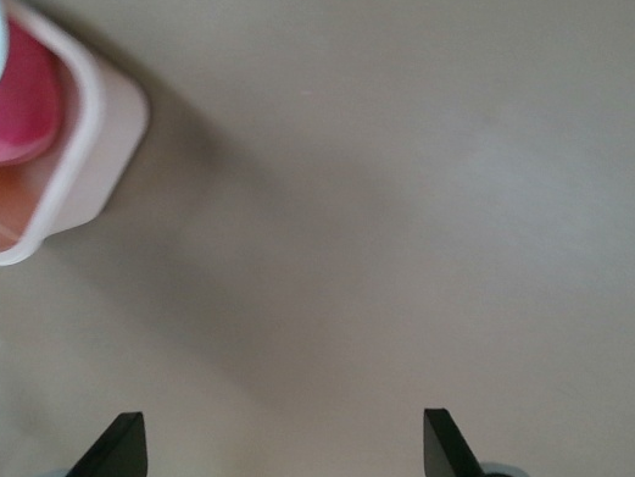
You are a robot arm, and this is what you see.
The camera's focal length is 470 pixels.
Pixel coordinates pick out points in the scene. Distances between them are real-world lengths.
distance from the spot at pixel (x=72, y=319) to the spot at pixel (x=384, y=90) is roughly 48.8cm
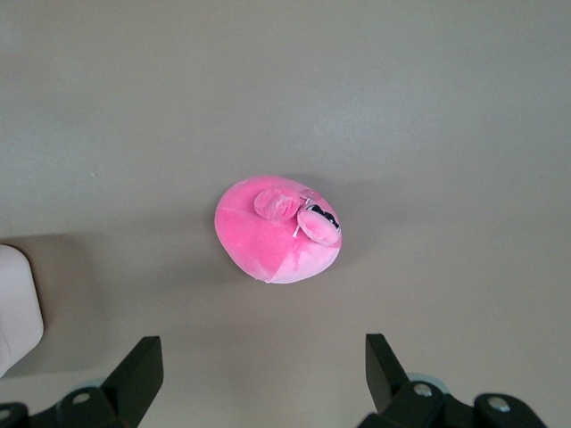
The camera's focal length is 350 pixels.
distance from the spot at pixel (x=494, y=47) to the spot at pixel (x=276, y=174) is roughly 39.1cm
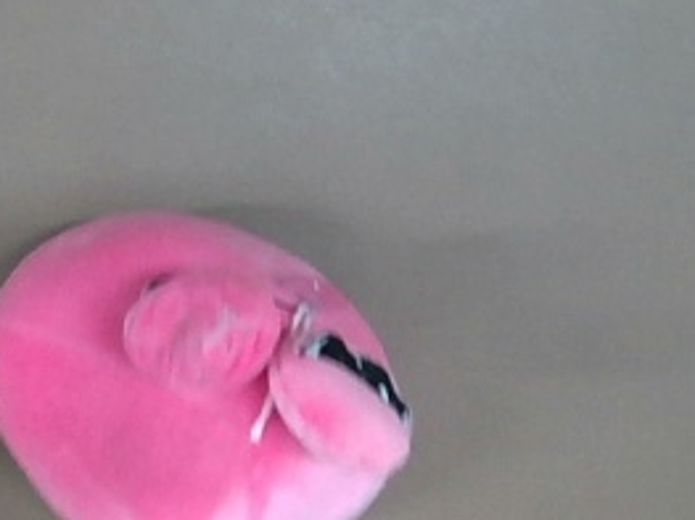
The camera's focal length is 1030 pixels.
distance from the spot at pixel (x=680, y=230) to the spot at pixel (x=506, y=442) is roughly 13.7cm
